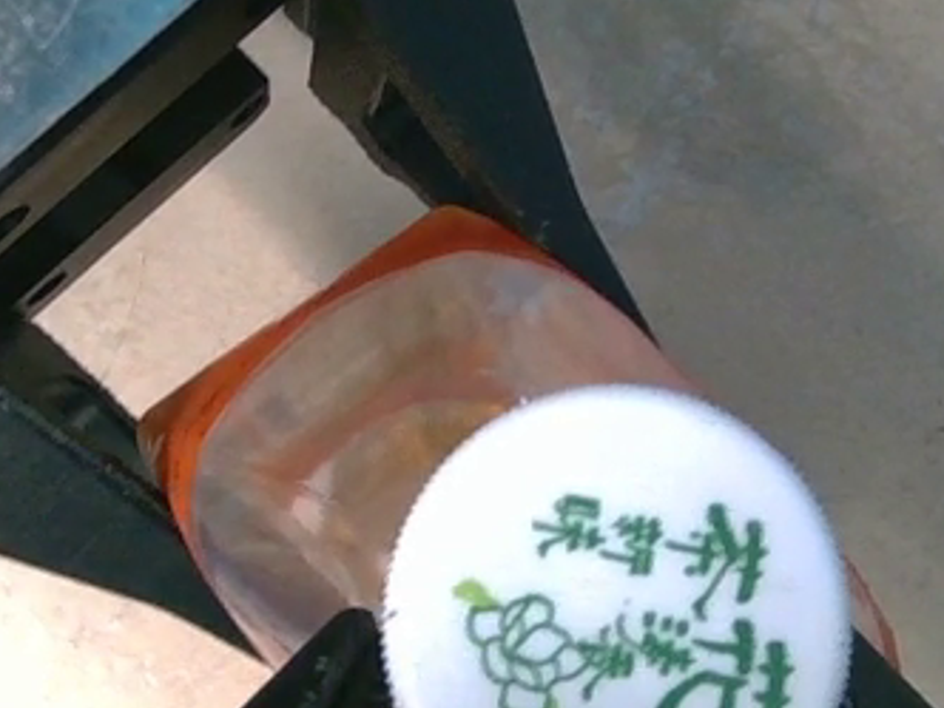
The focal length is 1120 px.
(1) Which side of centre would the white cap at [618, 592] appear on in a copy of this photo wrongly mirrored left-to-right once, left or right?
Solution: left
(2) After a 180-degree roll of the camera about its lens axis, is the bottle at [436, 399] pictured to the left or right of the white cap at [618, 592]?
Solution: right
(3) Advising a photographer using on-camera flash on two matching objects: which risks being underexposed, the bottle at [436, 399] or the white cap at [618, 592]?
Solution: the bottle
(4) To focus on the bottle at [436, 399] instead of the white cap at [618, 592], should a photographer set the lens nearer or farther?
Solution: farther
